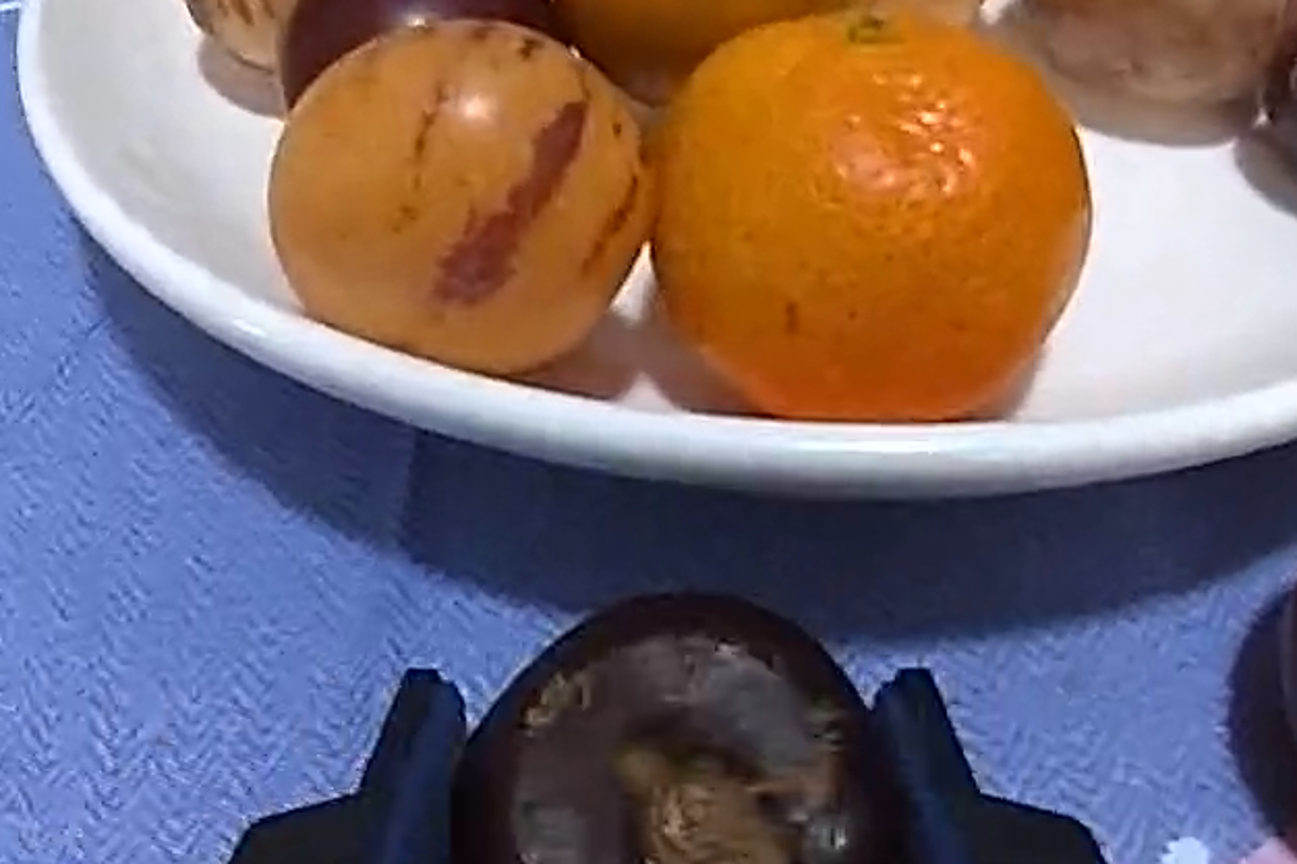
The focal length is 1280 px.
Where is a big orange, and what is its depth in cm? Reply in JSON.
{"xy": [867, 216], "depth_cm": 11.6}
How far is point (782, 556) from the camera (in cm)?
14.5
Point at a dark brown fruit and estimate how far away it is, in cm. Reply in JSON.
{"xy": [676, 817], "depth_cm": 10.0}
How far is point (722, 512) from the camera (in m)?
0.15
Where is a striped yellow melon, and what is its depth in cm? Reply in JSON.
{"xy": [456, 189], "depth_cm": 11.2}
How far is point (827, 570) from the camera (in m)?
0.14
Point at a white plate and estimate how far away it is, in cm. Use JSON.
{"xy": [187, 255], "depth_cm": 13.1}
